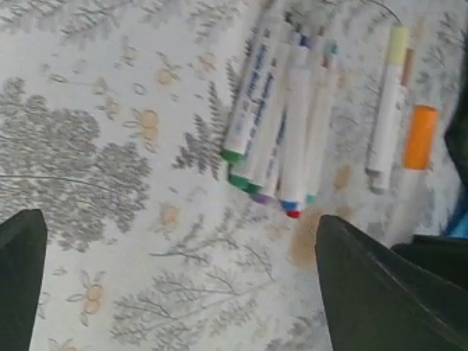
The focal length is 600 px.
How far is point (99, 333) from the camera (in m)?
0.327
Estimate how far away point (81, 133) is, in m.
0.289
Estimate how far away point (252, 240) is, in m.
0.405
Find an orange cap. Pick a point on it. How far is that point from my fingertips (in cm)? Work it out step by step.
Where the fingertips would meet: at (183, 221), depth ≈ 14.9 cm
Orange cap: at (417, 153), depth ≈ 54.5 cm
Ahead = object depth - fingertip depth = 54.5 - 14.9 = 39.6 cm
Right of the fingertips ≈ 20.7 cm
Down from the fingertips ≈ -1.2 cm
Total distance = sqrt(ahead^2 + right^2 + down^2) = sqrt(39.6^2 + 20.7^2 + (-1.2)^2) = 44.7 cm
